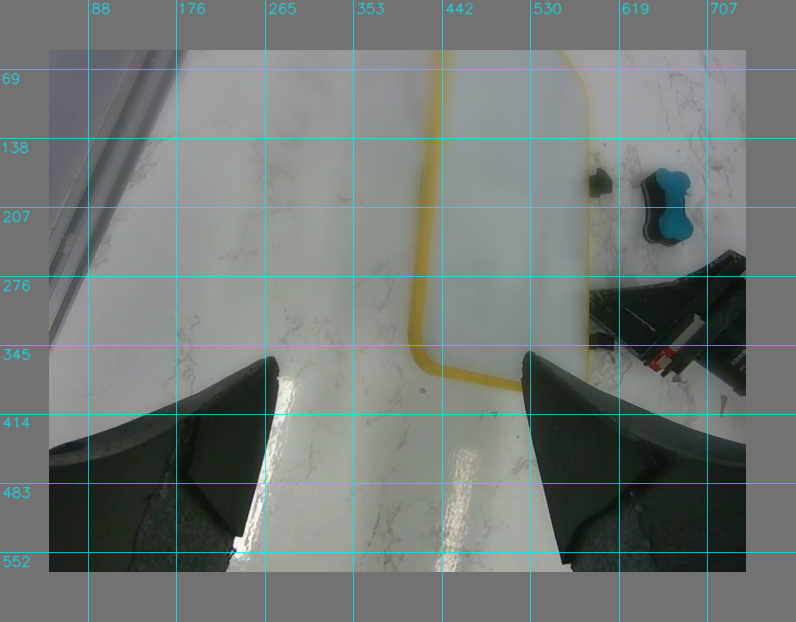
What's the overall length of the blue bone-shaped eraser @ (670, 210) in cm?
7.6 cm
